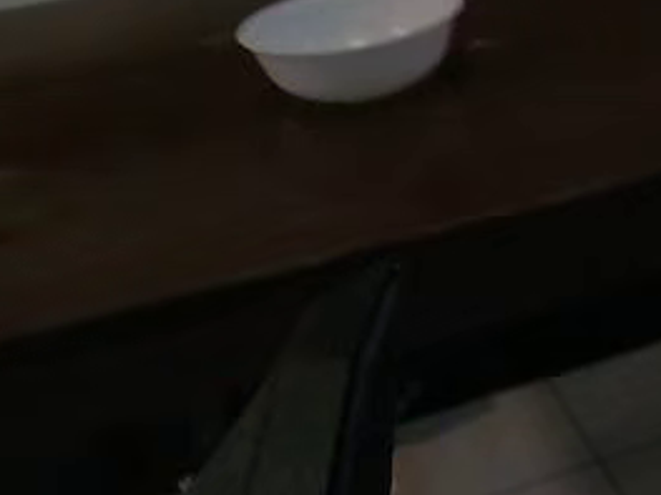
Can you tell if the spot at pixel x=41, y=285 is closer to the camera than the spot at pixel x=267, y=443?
no

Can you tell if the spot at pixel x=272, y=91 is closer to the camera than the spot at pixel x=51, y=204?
no

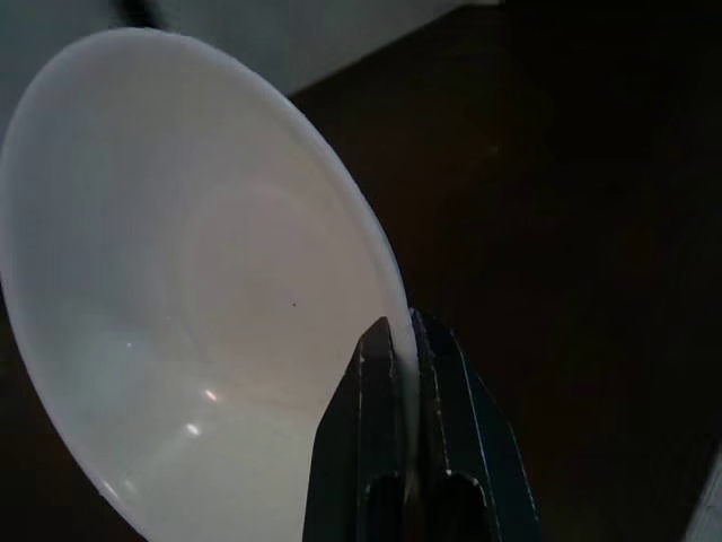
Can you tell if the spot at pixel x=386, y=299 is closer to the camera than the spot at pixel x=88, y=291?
yes

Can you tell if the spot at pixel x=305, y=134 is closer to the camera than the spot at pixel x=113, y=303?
yes

